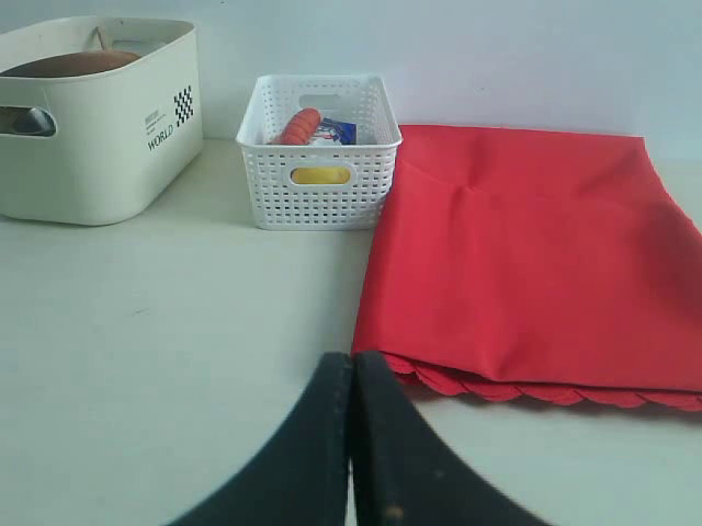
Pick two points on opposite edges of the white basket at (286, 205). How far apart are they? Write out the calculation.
Physical span: about 13.1 cm
Edge pixels: (242, 152), (395, 152)
Span in pixels = 395 - 242 = 153 px
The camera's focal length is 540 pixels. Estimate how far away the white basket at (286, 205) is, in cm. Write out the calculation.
Distance = focal length * physical span / span in pixels = 540 * 13.1 / 153 = 46.2 cm
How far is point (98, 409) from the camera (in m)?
0.330
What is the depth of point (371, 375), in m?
0.103
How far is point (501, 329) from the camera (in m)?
0.383
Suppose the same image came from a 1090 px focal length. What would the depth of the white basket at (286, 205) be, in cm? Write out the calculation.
Distance = focal length * physical span / span in pixels = 1090 * 13.1 / 153 = 93.3 cm
